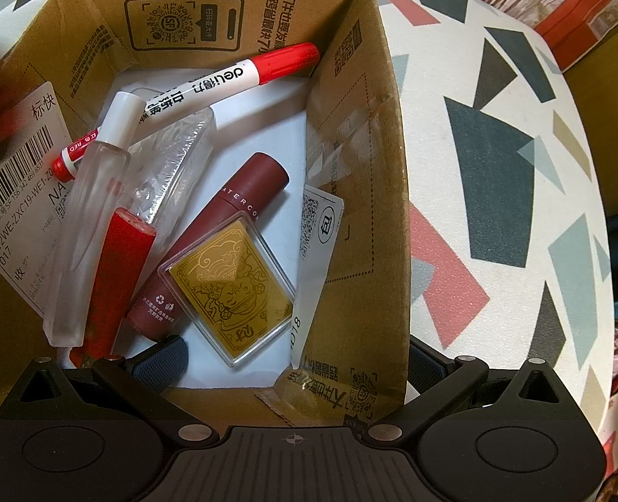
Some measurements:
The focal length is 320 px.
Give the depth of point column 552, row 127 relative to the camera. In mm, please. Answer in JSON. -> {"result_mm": 278}
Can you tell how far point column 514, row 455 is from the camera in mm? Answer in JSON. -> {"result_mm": 43}
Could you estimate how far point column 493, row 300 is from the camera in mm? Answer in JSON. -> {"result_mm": 201}
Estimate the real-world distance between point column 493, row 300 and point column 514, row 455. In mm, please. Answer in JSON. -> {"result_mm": 182}
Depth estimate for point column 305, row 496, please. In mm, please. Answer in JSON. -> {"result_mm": 40}
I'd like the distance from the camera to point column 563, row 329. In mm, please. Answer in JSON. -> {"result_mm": 213}
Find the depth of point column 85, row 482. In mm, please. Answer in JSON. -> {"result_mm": 33}
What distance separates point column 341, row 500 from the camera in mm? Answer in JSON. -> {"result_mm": 40}
